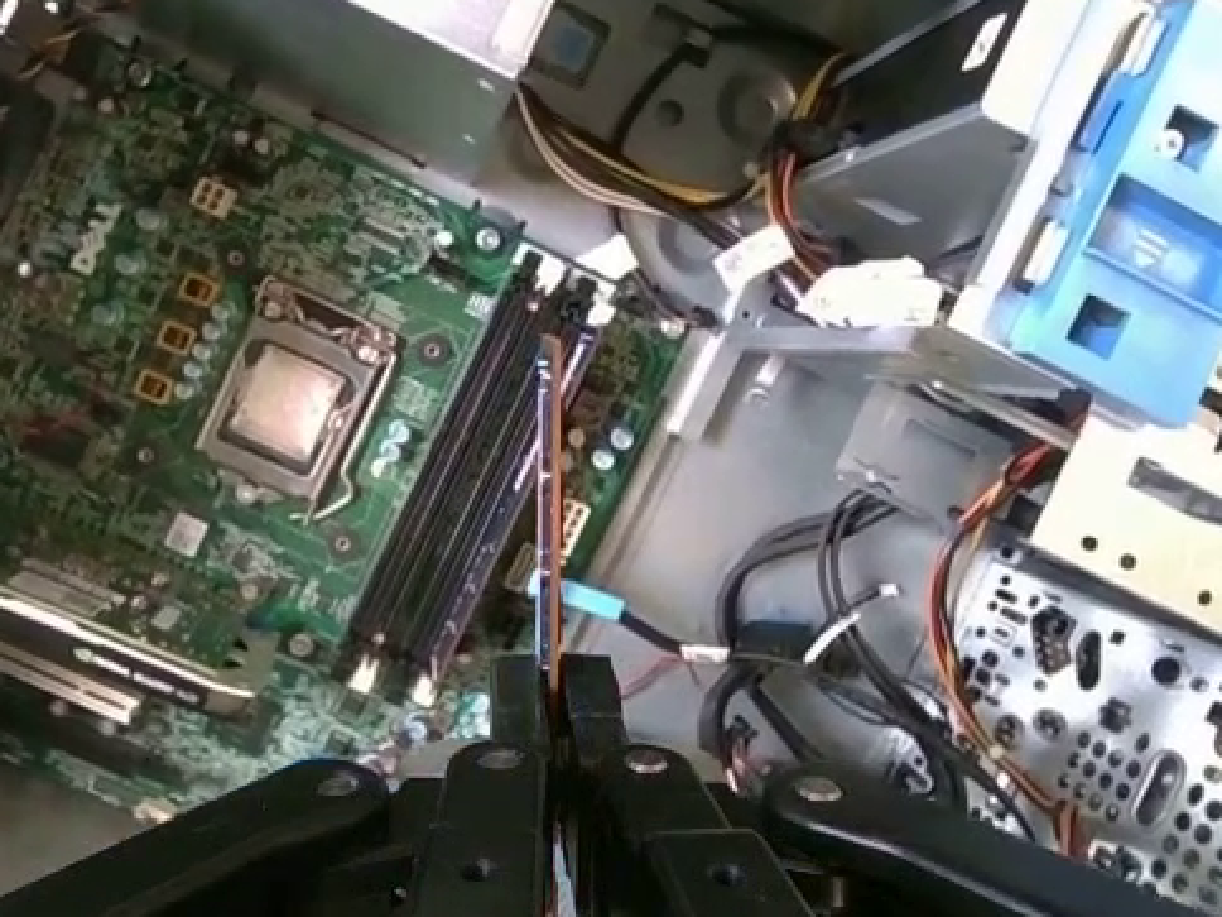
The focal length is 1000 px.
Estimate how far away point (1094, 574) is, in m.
0.22
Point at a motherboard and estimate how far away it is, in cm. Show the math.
Position in the image: (225, 395)
Opposite edges: (50, 768), (333, 145)
Span in the image = √((333 − 50)² + (768 − 145)²) = 684 px
True span ≈ 24.0 cm
Depth = focal length × true span / span in the image = 1000 × 24.0 / 684 = 35.1 cm
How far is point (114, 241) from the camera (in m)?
0.34
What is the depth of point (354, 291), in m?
0.35
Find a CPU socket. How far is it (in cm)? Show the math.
Position in the image: (309, 370)
Opposite edges: (264, 486), (335, 307)
Span in the image = √((335 − 264)² + (486 − 307)²) = 193 px
True span ≈ 6.6 cm
Depth = focal length × true span / span in the image = 1000 × 6.6 / 193 = 34.2 cm
